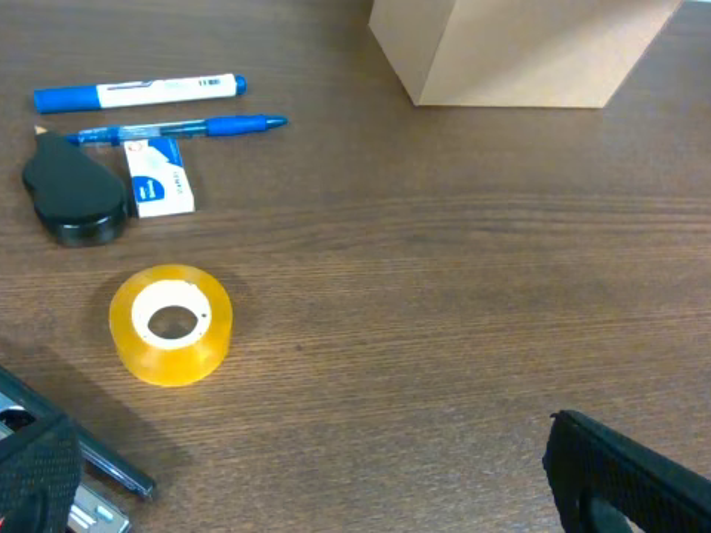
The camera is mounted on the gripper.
[INFO] the box at (482,52) distance from lens: 0.360 m
[INFO] the tape roll width: 0.052 m
[INFO] the tape roll vs the blue pen at (221,126) farther: the blue pen
